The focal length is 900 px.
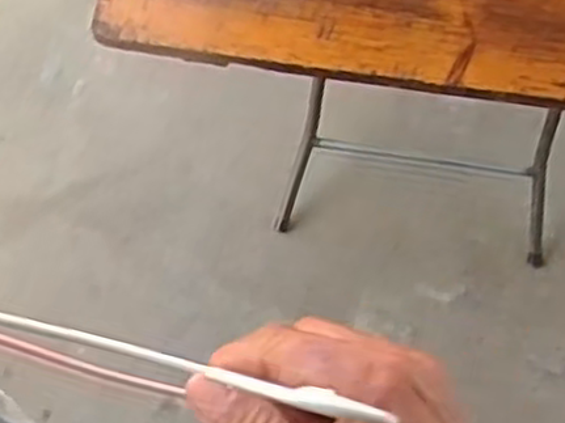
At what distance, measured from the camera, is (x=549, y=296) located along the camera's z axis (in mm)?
1461

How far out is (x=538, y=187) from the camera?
1446mm

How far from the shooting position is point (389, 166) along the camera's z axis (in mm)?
1470

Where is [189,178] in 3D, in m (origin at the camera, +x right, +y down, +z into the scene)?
(-0.158, -0.056, 1.518)

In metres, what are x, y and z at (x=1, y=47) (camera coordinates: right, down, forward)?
(-0.521, -0.304, 1.636)

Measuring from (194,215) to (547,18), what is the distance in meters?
0.68

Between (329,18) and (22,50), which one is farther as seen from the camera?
(22,50)

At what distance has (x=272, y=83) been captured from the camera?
1.53 m

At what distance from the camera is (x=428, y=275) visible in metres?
1.46

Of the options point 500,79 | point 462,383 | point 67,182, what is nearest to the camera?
point 500,79

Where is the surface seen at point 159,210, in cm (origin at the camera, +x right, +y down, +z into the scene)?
(-20.7, -0.2, 150.3)

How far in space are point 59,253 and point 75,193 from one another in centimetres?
11.5

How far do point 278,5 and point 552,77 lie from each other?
0.32 m

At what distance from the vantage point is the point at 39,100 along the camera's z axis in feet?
5.21

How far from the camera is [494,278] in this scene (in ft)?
4.84

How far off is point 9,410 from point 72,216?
2.016ft

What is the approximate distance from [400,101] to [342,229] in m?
0.28

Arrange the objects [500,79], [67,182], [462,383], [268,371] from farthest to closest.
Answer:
[67,182]
[462,383]
[500,79]
[268,371]

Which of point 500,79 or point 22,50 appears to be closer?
point 500,79

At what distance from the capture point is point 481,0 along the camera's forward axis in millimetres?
1039

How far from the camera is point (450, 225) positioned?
4.804 ft

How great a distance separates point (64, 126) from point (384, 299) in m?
0.63

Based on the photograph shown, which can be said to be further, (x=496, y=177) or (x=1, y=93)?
(x=1, y=93)
